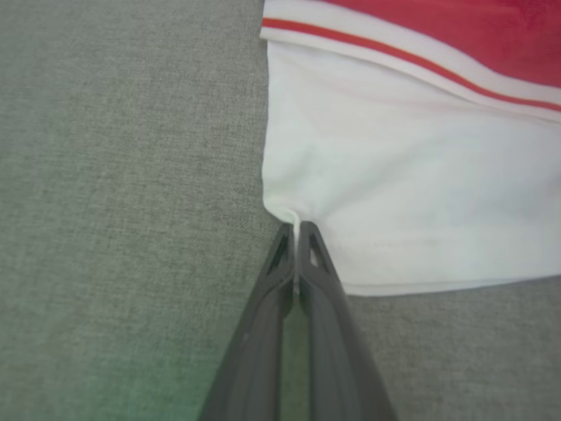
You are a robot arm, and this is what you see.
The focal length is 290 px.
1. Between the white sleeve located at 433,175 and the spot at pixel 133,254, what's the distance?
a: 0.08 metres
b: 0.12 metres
b
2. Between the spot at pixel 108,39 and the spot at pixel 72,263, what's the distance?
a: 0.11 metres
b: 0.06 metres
a
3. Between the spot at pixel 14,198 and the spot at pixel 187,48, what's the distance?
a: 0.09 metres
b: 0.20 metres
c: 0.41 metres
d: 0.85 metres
a
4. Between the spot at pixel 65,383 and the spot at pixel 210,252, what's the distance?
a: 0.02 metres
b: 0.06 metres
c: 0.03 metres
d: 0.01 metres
b
